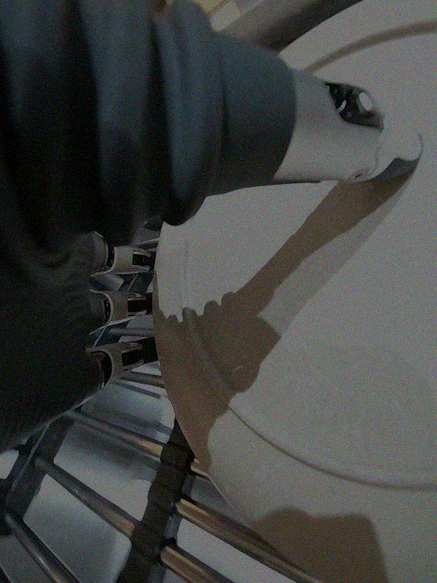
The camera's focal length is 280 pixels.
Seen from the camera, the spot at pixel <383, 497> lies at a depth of 81 millimeters.
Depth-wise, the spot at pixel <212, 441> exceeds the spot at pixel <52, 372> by 39 millimeters.
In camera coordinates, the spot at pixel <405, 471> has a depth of 82 millimeters.
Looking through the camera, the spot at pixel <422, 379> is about 87 millimeters away.
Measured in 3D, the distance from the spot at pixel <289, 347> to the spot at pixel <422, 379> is 43 millimeters.
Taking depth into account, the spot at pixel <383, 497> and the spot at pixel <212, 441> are 58 millimeters apart.
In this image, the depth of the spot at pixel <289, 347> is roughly 109 millimeters.
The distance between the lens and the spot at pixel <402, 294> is 97 millimeters.
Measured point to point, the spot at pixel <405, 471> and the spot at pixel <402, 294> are 53 millimeters apart.
